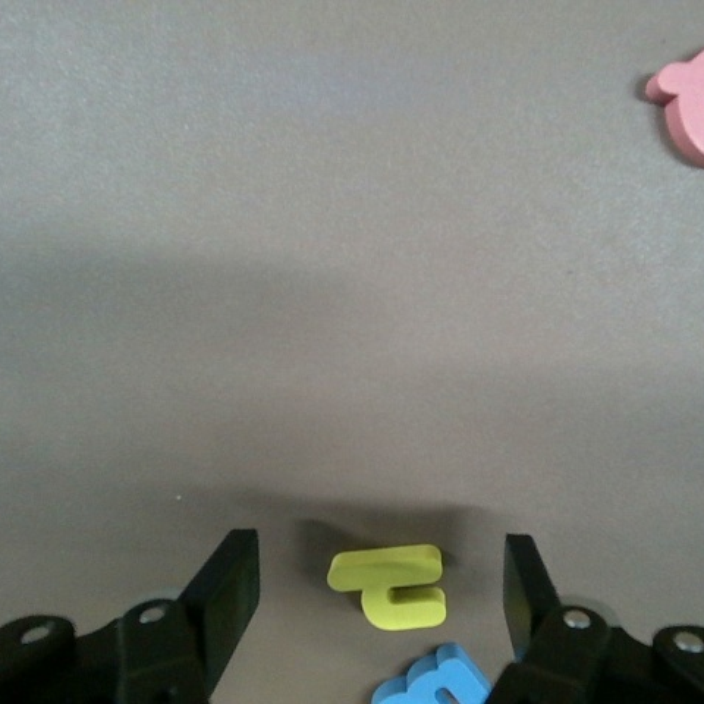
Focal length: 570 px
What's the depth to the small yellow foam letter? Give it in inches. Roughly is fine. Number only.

6

